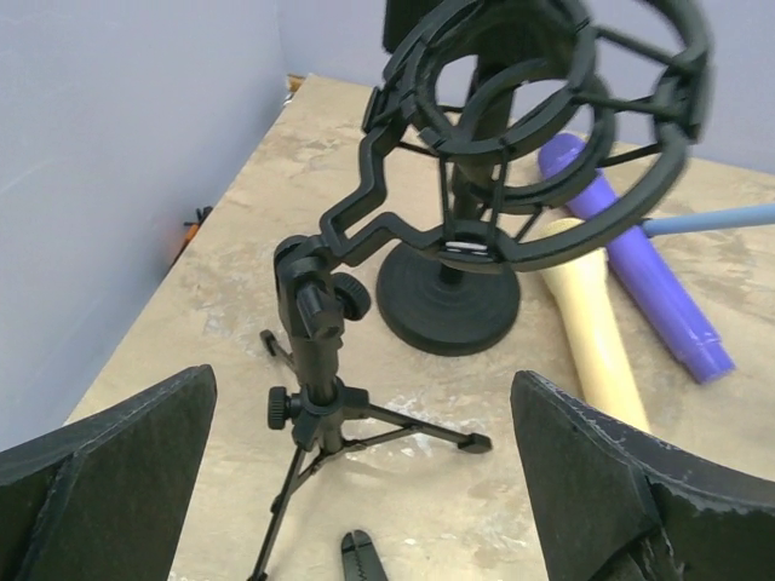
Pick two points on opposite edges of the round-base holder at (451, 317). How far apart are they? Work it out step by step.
Actual size: about 10.4 cm
Edge pixels: (376, 290), (515, 321)
Apparent size = sqrt((515 - 376)^2 + (321 - 290)^2) = 142 px
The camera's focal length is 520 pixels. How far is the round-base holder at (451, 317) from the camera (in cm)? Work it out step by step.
Distance = focal length * actual size / apparent size = 520 * 10.4 / 142 = 38.1 cm
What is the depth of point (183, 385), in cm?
12.4
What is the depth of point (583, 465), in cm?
9.6
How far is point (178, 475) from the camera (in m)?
0.120
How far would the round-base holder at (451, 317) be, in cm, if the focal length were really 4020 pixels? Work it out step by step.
Distance = focal length * actual size / apparent size = 4020 * 10.4 / 142 = 294.4 cm
